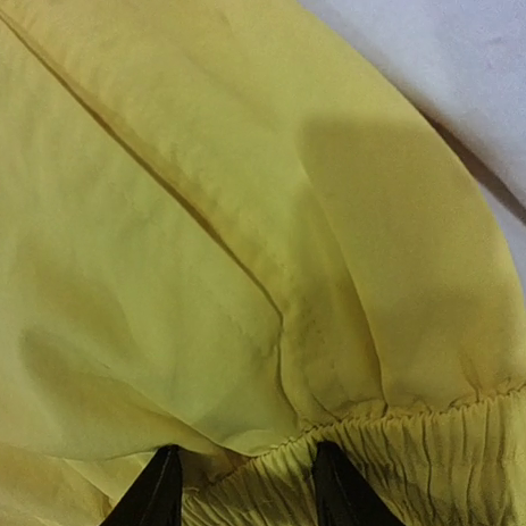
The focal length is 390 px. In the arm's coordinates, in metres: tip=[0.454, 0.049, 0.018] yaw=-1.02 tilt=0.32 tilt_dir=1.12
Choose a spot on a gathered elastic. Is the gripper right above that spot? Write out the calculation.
Gathered elastic: pixel (424, 448)
Where the gripper would land: (248, 462)
Gap right in the picture: about 0.042 m
Gap up in the picture: about 0.012 m
Picture right, in the arm's axes = (cos(yaw), sin(yaw)) = (cos(-1.02), sin(-1.02)) = (0.523, -0.852)
Picture up, in the arm's axes = (-sin(yaw), cos(yaw)) = (0.852, 0.523)
Move = gap right * picture right + gap up * picture up = 0.042 * (0.523, -0.852) + 0.012 * (0.852, 0.523) = (0.032, -0.030) m
Goal = tip + move = (0.454, 0.049) + (0.032, -0.030) = (0.486, 0.019) m
Length of the move = sqrt(0.032^2 + (-0.030)^2) = 0.044 m
Lined up (within 0.02 m)? 0.044 >= 0.02, so no
